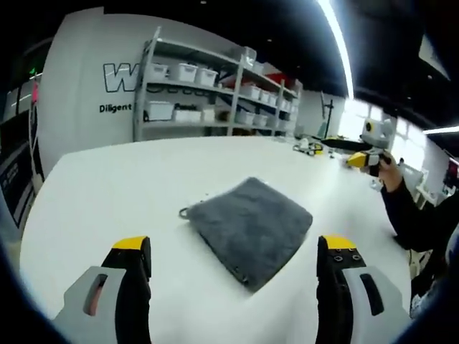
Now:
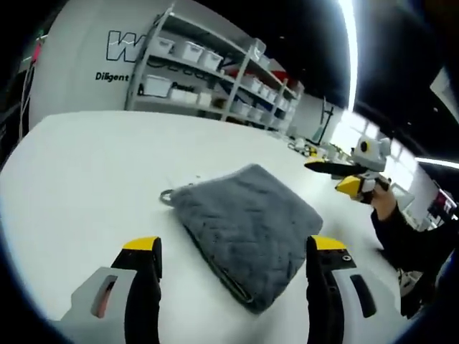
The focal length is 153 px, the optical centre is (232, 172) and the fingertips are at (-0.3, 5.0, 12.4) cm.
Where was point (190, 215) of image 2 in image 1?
[201, 225]
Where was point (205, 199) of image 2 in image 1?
[211, 212]
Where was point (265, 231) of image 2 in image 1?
[258, 229]
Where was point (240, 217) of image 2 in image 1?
[238, 221]
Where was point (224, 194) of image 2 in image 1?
[226, 206]
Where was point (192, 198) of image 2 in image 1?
[201, 212]
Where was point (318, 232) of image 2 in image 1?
[307, 226]
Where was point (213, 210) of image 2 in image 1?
[218, 219]
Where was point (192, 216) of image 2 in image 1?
[202, 226]
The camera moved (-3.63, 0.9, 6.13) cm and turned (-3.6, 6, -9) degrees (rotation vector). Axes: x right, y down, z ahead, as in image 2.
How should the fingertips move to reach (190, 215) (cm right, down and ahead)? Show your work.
Match in image 1: (201, 225)
Lens distortion: small
With the camera's turn undone = (201, 225) rotated by (3.6, -6, 9) degrees = (177, 209)
Parallax in x = 177 - 190 = -13 px
Pixels from centre = 177 - 232 = -55 px
Depth = (focal length × move right - pixels from centre × move ahead) / parallax = (153 × (-3.63) - (-55) × 6.13) / (-13) = (-555.39 - (-337.15)) / (-13) = -218.24 / (-13) = 16.8 cm
Right of the camera ≈ -4.9 cm
Down from the camera ≈ 5.0 cm
Offset = (right, down, depth) - fingertips = (-4.9, 5.0, 16.8) - (-0.3, 5.0, 12.4) = (-4.6, 0.0, 4.4) cm
Between the fingers? no
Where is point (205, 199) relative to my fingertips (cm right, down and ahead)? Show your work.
Match in image 1: (211, 212)
Lens distortion: small
With the camera's turn undone = (211, 212) rotated by (3.6, -6, 9) degrees = (189, 198)
Parallax in x = 189 - 205 = -16 px
Pixels from centre = 189 - 232 = -43 px
Depth = (focal length × move right - pixels from centre × move ahead) / parallax = (153 × (-3.63) - (-43) × 6.13) / (-16) = (-555.39 - (-263.59)) / (-16) = -291.8 / (-16) = 18.2 cm
Right of the camera ≈ -3.3 cm
Down from the camera ≈ 3.4 cm
Offset = (right, down, depth) - fingertips = (-3.3, 3.4, 18.2) - (-0.3, 5.0, 12.4) = (-3.0, -1.6, 5.8) cm
Between the fingers? no
